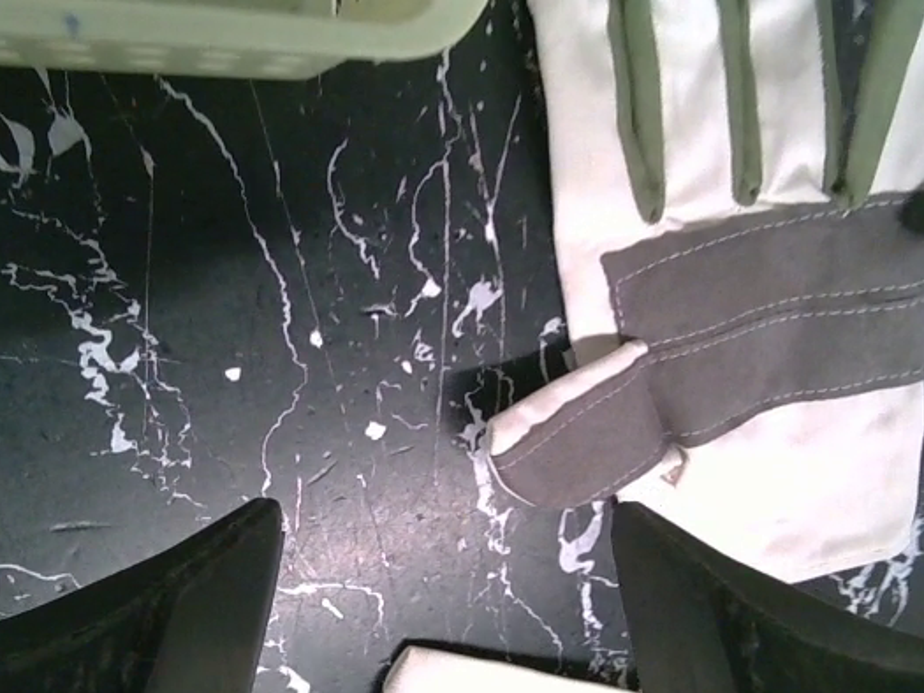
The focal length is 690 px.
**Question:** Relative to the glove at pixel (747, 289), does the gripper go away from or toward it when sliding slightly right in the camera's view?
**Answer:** toward

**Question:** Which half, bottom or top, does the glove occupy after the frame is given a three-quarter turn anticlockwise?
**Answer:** bottom

